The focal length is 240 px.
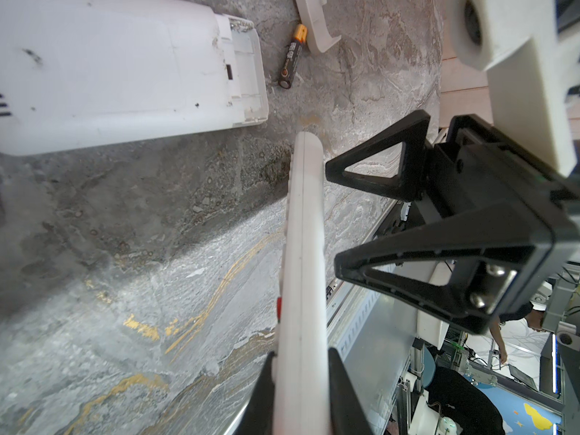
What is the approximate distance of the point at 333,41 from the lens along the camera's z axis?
0.688 ft

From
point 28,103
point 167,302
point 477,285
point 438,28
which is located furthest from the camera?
point 438,28

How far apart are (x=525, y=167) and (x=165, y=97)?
17.2 centimetres

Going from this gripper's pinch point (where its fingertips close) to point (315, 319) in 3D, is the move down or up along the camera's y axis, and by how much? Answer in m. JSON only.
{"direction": "up", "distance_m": 0.022}

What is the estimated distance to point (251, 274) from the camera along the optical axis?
0.192 m

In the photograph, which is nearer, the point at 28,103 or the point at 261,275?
the point at 28,103

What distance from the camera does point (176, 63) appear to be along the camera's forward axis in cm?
11.4

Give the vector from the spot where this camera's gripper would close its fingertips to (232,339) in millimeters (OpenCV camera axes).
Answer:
(-47, 34, 95)

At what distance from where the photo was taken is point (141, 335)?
0.453 ft

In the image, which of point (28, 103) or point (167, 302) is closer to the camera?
point (28, 103)

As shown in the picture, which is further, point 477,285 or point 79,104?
point 477,285

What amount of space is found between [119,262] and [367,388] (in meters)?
0.487

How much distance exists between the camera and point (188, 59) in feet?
0.387

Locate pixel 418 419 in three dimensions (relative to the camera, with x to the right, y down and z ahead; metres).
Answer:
(0.438, 0.640, 0.790)

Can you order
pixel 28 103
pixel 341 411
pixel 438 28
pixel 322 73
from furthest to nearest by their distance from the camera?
1. pixel 438 28
2. pixel 322 73
3. pixel 28 103
4. pixel 341 411

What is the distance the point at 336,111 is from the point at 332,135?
0.075ft

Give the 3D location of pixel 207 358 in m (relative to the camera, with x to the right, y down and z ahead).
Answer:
(-0.058, 0.094, 0.173)

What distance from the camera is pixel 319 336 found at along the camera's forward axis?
7.7 cm

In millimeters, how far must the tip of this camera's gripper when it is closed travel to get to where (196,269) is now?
93

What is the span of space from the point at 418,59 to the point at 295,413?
47.9cm

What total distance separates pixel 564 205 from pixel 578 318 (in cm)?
88.6

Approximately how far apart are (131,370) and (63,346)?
37mm

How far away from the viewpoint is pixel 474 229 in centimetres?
9.8

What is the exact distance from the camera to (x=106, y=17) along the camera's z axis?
0.096 m

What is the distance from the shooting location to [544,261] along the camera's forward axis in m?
0.087

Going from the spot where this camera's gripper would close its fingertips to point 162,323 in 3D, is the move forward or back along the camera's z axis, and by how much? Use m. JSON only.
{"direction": "forward", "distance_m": 0.053}

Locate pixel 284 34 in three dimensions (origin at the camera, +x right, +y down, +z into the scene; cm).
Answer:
(-0.4, -12.4, 18.1)
